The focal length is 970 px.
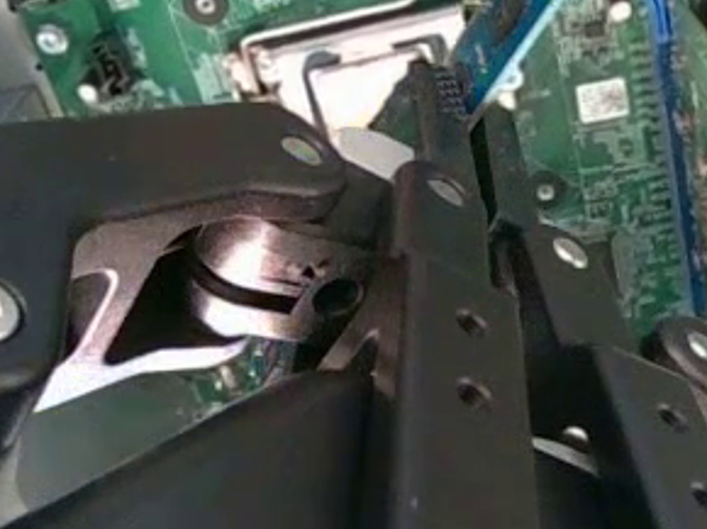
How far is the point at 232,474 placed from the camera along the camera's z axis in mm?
77

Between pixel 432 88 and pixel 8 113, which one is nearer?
pixel 432 88

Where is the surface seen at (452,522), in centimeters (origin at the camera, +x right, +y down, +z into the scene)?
(0.7, 1.9, 7.2)

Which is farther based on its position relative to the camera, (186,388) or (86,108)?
(186,388)

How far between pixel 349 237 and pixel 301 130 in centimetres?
1.5

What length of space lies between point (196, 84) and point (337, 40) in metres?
0.042

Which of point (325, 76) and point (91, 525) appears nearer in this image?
point (91, 525)

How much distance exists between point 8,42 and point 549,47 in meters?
0.149

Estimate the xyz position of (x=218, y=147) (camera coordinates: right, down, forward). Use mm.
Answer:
(-15, -13, 108)

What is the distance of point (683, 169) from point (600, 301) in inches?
5.53

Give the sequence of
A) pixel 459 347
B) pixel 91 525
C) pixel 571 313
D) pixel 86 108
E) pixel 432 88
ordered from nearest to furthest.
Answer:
pixel 91 525, pixel 459 347, pixel 571 313, pixel 432 88, pixel 86 108

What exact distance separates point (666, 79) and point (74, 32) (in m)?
0.155

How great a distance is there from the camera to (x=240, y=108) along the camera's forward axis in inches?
4.62

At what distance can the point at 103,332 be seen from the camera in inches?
4.01

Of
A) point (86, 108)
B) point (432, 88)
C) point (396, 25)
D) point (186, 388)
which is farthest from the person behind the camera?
point (186, 388)

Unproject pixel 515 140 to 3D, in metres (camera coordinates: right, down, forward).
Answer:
(0.026, -0.020, 0.157)

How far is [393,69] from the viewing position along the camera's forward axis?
24.8 cm

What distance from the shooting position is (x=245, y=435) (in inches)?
3.19

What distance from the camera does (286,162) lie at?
113mm

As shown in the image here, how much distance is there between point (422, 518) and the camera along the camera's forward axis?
0.071 meters

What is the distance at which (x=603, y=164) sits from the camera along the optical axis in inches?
10.44

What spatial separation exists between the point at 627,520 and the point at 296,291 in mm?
48

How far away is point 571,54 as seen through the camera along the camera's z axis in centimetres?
24.8
